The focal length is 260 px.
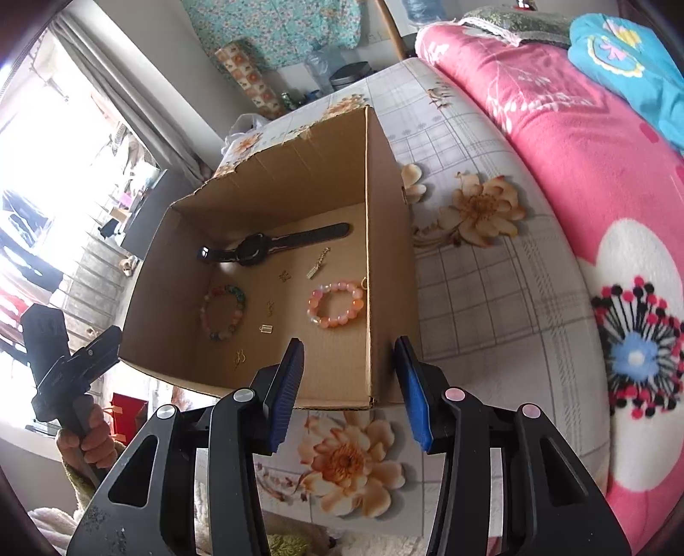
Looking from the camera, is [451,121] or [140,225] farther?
[140,225]

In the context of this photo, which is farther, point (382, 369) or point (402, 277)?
point (402, 277)

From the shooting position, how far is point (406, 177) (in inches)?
11.06

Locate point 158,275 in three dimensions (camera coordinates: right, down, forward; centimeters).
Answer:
(-24.7, -1.2, 28.9)

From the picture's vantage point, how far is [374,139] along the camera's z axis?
0.599 feet

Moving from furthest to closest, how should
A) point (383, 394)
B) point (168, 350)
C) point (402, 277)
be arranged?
1. point (168, 350)
2. point (402, 277)
3. point (383, 394)

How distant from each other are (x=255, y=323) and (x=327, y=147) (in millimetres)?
210

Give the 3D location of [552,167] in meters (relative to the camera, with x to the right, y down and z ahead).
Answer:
(0.213, -0.120, 0.186)

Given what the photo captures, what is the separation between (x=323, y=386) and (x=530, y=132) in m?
0.35

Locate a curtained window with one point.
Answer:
(39, 141)

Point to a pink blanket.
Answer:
[577,163]

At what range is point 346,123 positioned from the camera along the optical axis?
0.706 ft

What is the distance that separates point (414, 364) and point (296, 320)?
0.19m

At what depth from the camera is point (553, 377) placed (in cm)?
13.6

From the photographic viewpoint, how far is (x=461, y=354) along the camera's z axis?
18.2cm

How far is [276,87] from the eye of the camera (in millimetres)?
1648

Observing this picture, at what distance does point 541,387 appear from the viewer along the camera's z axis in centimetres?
13.9

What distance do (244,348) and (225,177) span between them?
0.667 ft

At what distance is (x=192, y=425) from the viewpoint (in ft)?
0.22
